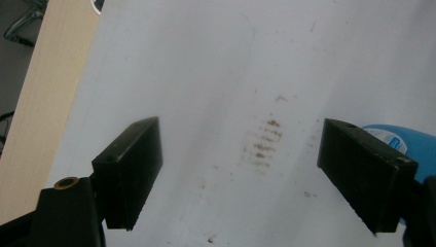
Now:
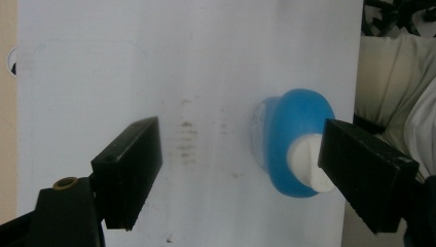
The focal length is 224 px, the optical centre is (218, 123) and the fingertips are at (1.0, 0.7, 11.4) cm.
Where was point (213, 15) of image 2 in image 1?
[343, 13]
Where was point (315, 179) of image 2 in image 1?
out of view
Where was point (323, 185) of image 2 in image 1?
out of view
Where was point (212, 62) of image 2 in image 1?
[324, 64]
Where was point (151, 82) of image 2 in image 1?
[250, 66]
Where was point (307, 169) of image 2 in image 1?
out of view
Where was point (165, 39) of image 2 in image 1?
[281, 23]
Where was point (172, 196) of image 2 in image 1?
[231, 194]
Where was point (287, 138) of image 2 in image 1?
out of view
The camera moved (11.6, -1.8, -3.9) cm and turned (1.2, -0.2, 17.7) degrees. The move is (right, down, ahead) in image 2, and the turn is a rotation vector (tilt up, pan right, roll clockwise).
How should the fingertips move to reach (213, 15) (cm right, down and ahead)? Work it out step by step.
Same point in image 1: (343, 13)
Lens distortion: small
Without the rotation = (343, 13) rotated by (-1.2, 0.2, -17.7) degrees = (304, -14)
Parallax in x = 304 − 213 = 91 px
Pixels from centre = 304 − 218 = 86 px
Depth = (focal length × move right − pixels from centre × move ahead) / parallax = (224 × 11.6 − 86 × (-3.9)) / 91 = (2598.4 − (-335.4)) / 91 = 2933.8 / 91 = 32.2 cm
Right of the camera = (x − centre x) × depth / focal length = (213 − 218) × 32.2 / 224 = -0.7 cm
Down from the camera = (y − centre y) × depth / focal length = (15 − 123) × 32.2 / 224 = -15.5 cm
From the fingertips = (right, down, depth) − fingertips = (-0.7, -15.5, 32.2) − (1.0, 0.7, 11.4) = (-1.7, -16.2, 20.8) cm
Would closing now pinch that exact spot? no
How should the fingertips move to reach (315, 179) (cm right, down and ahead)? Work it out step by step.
Same point in image 1: out of view, so can't triangulate
Depth by eye ≈ 11.1 cm
Right of the camera = (x − centre x) × depth / focal length = (315 − 218) × 11.1 / 224 = 4.8 cm
Down from the camera = (y − centre y) × depth / focal length = (179 − 123) × 11.1 / 224 = 2.8 cm
From the fingertips = (right, down, depth) − fingertips = (4.8, 2.8, 11.1) − (1.0, 0.7, 11.4) = (3.8, 2.1, -0.3) cm
Would closing now pinch that exact spot? no
